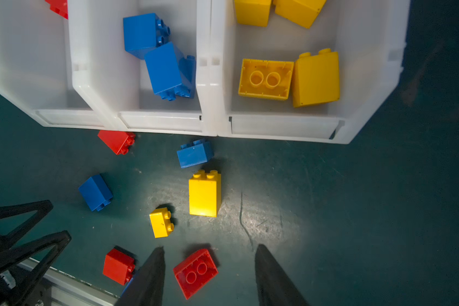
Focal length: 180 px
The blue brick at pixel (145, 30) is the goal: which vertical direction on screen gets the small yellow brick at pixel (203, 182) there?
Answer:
up
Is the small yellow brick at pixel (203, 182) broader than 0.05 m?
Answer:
No
